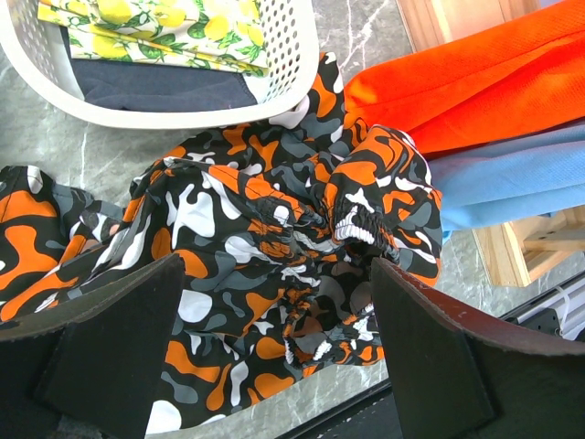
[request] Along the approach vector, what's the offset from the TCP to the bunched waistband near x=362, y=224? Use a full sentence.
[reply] Only counting the approach direction, the bunched waistband near x=362, y=224 is forward of the fingertip plane by 59 mm.
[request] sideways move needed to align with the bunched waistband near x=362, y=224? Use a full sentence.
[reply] To line the gripper up with the bunched waistband near x=362, y=224, it needs to move 49 mm to the right.
